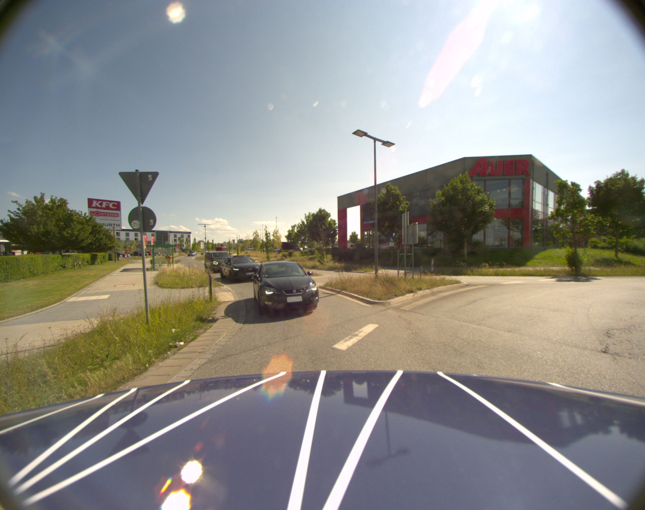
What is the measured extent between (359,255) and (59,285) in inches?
1049

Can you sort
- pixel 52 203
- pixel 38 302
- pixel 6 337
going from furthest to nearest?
pixel 52 203
pixel 38 302
pixel 6 337

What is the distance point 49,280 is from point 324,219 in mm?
27686

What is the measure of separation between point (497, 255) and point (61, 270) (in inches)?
1572

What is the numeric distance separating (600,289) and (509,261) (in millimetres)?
12734

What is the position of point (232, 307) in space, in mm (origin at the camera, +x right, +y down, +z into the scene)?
(-3197, 1768, 7949)

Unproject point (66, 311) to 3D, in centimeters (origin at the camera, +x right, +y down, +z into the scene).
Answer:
(-840, 177, 739)

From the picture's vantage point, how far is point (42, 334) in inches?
208

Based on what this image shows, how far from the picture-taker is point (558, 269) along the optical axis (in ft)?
50.0

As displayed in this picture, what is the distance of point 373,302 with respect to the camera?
7.17 meters

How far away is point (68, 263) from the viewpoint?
2048 centimetres

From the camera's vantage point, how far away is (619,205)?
19353mm

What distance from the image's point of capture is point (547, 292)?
8792 millimetres

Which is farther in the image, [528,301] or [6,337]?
[528,301]

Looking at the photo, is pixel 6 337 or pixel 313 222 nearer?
pixel 6 337

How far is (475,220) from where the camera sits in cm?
1891

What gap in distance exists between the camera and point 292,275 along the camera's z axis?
795cm

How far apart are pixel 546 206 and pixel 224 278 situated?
132 ft

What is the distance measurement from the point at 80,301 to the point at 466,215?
25654 mm

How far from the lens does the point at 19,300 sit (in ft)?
29.1

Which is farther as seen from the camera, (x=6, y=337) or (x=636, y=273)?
(x=636, y=273)

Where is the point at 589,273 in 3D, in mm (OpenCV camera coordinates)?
(16153, 948, 13776)

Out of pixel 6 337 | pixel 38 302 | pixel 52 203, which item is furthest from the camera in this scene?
pixel 52 203
